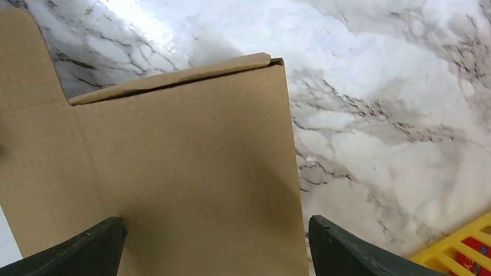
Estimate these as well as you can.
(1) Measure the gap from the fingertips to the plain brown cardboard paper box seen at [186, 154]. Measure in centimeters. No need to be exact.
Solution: About 3 cm.
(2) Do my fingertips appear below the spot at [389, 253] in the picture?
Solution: No.
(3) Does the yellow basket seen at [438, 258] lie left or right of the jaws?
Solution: Right.
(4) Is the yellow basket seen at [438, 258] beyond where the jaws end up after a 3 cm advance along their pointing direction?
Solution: No.
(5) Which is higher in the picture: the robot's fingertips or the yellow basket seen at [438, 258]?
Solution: The robot's fingertips.
